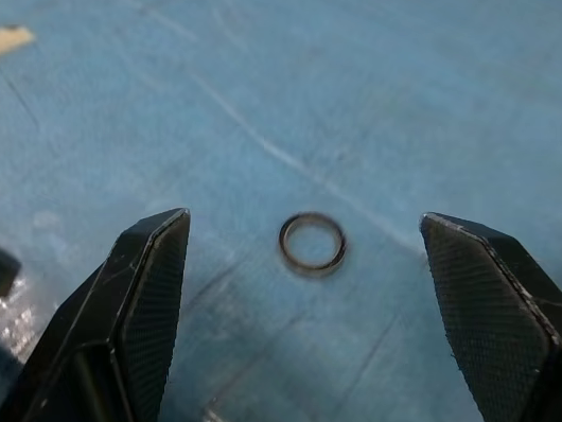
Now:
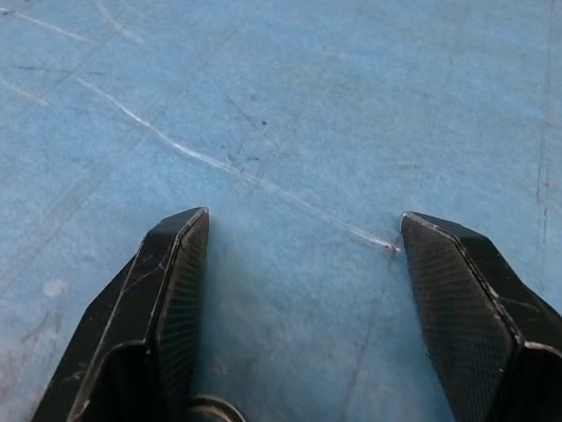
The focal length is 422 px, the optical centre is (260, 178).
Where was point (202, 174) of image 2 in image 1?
[278, 168]
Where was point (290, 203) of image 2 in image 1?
[346, 204]
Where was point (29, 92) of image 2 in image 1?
[151, 79]
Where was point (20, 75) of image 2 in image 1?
[146, 64]
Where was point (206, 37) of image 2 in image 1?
[300, 52]
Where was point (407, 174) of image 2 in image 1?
[454, 198]
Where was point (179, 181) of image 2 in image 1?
[259, 171]
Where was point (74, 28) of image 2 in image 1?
[192, 29]
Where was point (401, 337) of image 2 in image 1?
[418, 328]
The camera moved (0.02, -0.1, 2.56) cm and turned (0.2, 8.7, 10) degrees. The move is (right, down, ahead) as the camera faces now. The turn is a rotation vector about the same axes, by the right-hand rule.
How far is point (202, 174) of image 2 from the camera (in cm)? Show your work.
Match in image 1: (278, 168)
Lens distortion: small
Corrected for the turn = (278, 168) rotated by (-0.2, -8.7, -10) degrees = (212, 172)
Parallax in x = 212 − 202 = 10 px
Pixels from centre = 212 − 260 = -48 px
Depth = (focal length × move right − pixels from centre × move ahead) ÷ parallax = (422 × 0.02 − (-48) × 2.56) ÷ 10 = (8.44 − (-122.88)) ÷ 10 = 131.32 ÷ 10 = 13.1 cm
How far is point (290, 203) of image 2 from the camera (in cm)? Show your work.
Match in image 1: (346, 204)
Lens distortion: small
Corrected for the turn = (346, 204) rotated by (-0.2, -8.7, -10) degrees = (284, 195)
Parallax in y = 195 − 203 = -8 px, too small to triangulate
Depth ≈ 11.6 cm
